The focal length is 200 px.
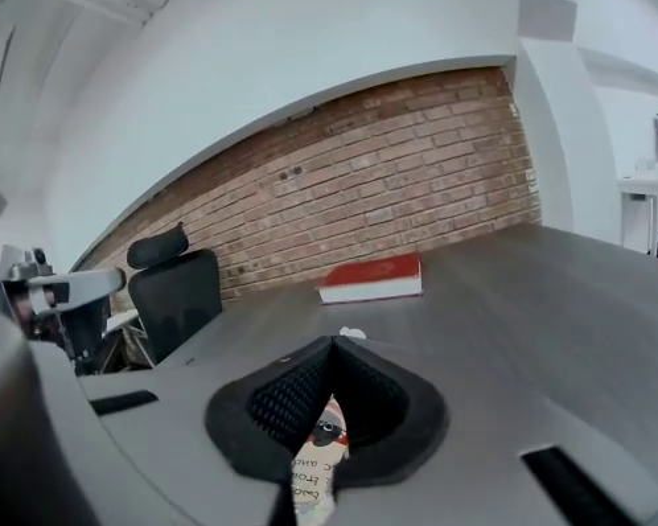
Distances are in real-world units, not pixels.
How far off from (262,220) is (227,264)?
342mm

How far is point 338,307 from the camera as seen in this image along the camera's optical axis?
1.724 ft

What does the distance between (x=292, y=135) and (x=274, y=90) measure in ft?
0.69

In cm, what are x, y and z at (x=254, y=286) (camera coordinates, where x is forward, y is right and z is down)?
(104.2, -39.8, 12.8)

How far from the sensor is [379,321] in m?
0.41

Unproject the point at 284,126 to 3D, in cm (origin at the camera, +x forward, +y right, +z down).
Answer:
(76.0, -20.6, -60.7)

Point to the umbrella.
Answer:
[315,469]

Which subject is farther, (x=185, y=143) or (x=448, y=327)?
(x=185, y=143)

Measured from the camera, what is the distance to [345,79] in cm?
53.9

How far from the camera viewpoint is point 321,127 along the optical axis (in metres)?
0.74

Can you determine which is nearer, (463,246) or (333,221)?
(463,246)

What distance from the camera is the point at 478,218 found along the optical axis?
723 mm

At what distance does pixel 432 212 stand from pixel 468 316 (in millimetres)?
577

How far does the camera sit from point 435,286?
1.474 feet

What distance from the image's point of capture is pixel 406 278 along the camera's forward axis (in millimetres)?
444

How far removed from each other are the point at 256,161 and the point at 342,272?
26.38 inches

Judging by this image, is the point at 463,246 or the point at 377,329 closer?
the point at 377,329

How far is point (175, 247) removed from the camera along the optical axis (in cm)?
79.9
